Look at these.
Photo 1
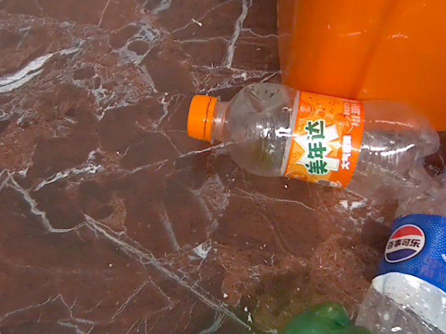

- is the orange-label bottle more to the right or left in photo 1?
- right
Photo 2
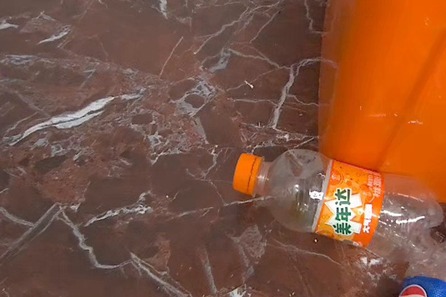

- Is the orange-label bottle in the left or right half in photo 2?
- right
